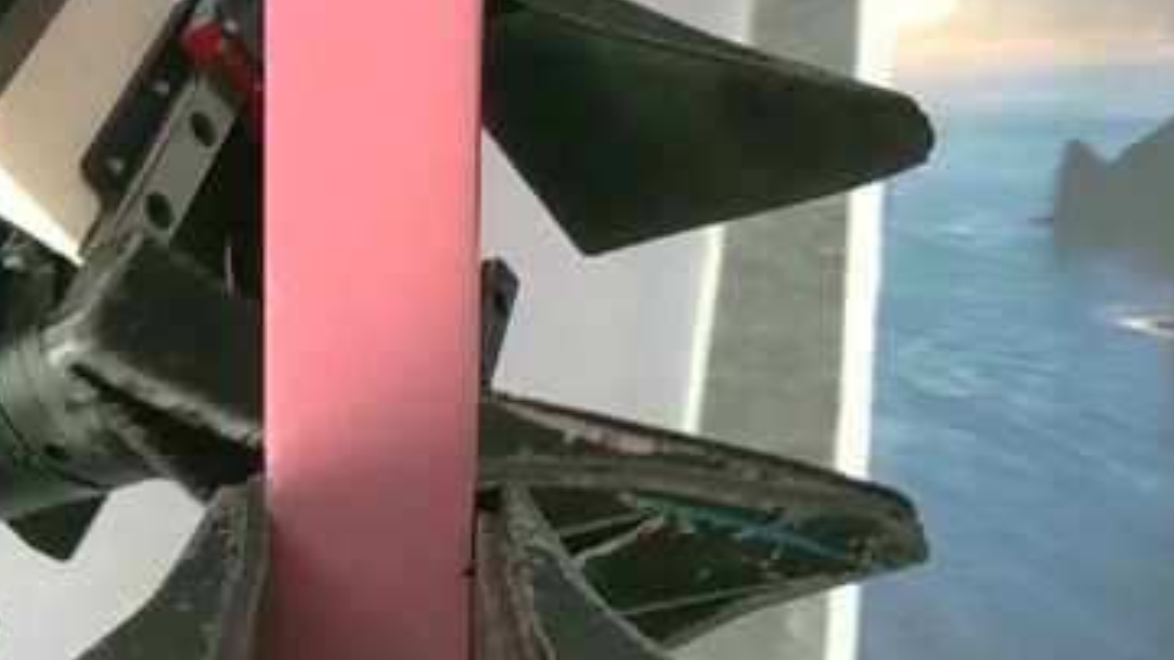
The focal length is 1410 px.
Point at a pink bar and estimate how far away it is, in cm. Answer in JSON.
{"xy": [369, 251], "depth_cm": 13.0}
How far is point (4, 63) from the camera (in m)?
0.21
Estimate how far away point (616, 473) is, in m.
0.20
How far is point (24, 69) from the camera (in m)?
0.22
